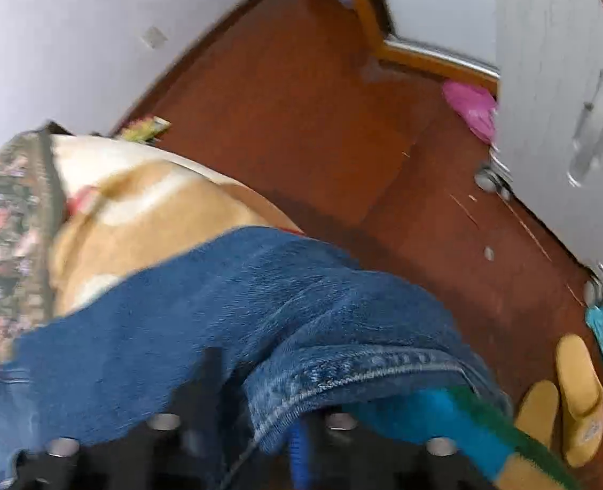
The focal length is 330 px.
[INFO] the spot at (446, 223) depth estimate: 70.5 cm.
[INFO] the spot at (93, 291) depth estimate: 19.5 cm.
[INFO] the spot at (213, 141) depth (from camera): 109.4 cm.
